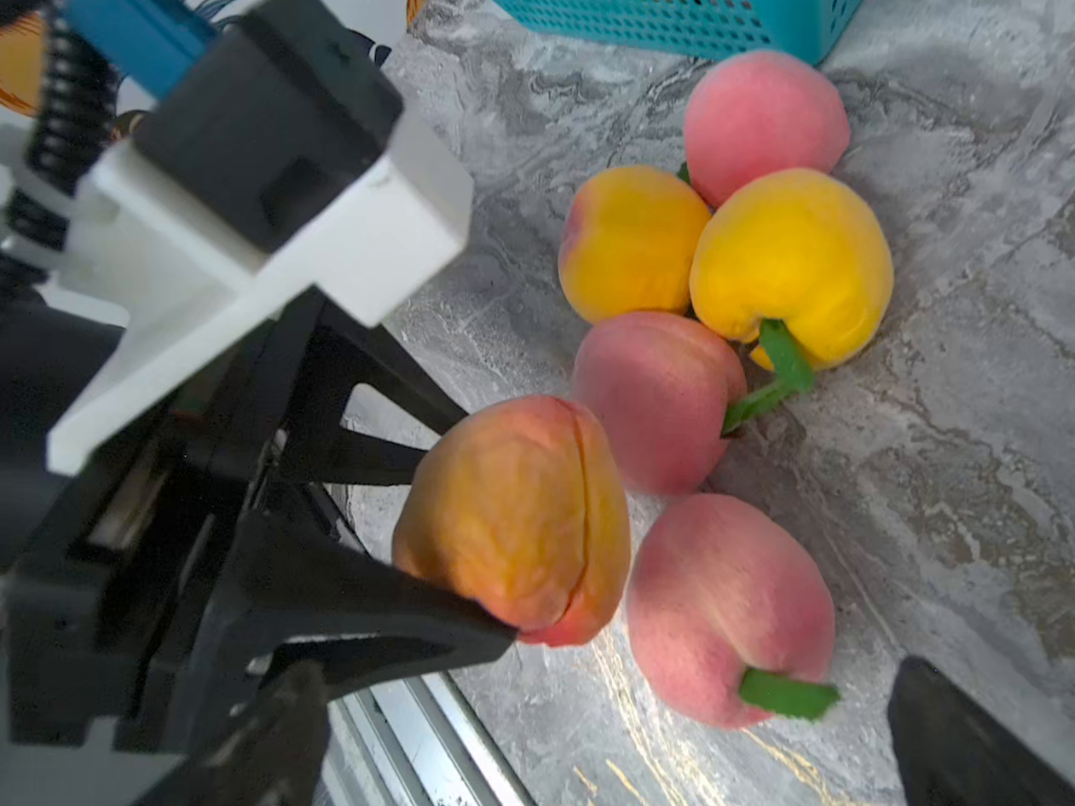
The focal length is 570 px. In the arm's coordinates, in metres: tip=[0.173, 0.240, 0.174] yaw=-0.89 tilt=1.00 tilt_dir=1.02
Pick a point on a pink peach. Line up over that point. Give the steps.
Pink peach: pixel (726, 602)
Where the gripper would land: (762, 685)
Offset right in the image: about -0.007 m
Offset up in the image: about 0.021 m
Image right, in the arm's axes = (cos(yaw), sin(yaw)) = (cos(-0.89), sin(-0.89)) = (0.629, -0.777)
Image up, in the arm's axes = (-sin(yaw), cos(yaw)) = (0.777, 0.629)
Move = offset right * image right + offset up * image up = -0.007 * (0.629, -0.777) + 0.021 * (0.777, 0.629) = (0.012, 0.019) m
Goal = tip + move = (0.173, 0.240) + (0.012, 0.019) = (0.185, 0.259) m
Length of the move = sqrt(0.012^2 + 0.019^2) = 0.022 m
Lined up before moving (within 0.02 m)? 0.022 >= 0.02, so no
